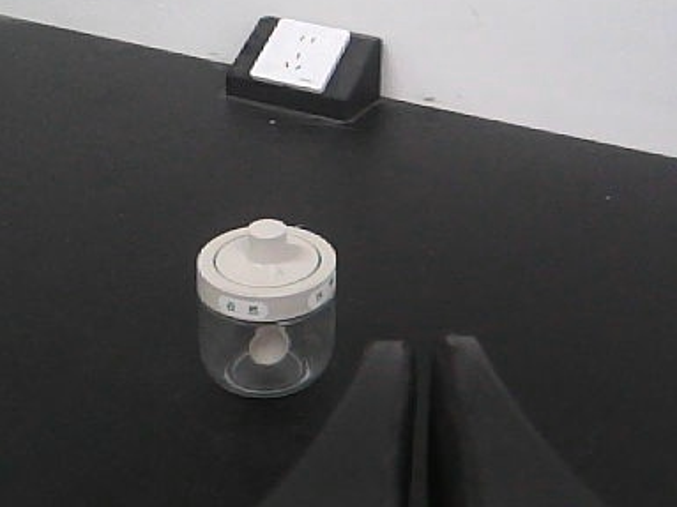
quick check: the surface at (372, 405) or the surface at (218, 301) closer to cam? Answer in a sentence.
Measured from the camera, the closer of the surface at (372, 405) and the surface at (218, 301) is the surface at (372, 405).
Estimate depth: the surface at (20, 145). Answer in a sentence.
Measured from the camera, the surface at (20, 145) is 82.2cm away.
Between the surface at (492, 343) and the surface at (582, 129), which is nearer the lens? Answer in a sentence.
Between the surface at (582, 129) and the surface at (492, 343), the one more in the foreground is the surface at (492, 343).
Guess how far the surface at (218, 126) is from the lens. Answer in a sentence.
In this image, the depth of the surface at (218, 126) is roughly 87.7cm.
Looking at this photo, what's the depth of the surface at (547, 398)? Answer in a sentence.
The photo places the surface at (547, 398) at a depth of 53.7cm.
